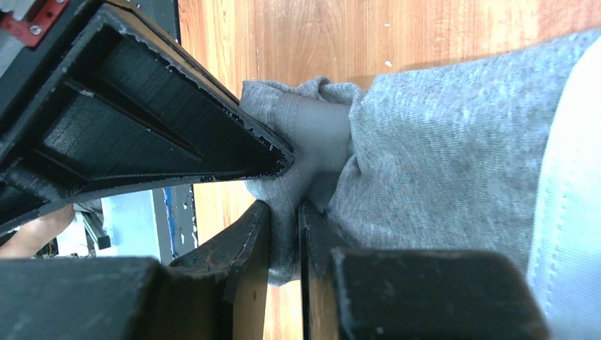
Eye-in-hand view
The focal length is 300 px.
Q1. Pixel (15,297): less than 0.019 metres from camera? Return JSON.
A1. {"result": false}

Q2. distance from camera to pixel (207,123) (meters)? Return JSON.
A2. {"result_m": 0.110}

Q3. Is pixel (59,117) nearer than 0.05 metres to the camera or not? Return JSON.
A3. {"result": false}

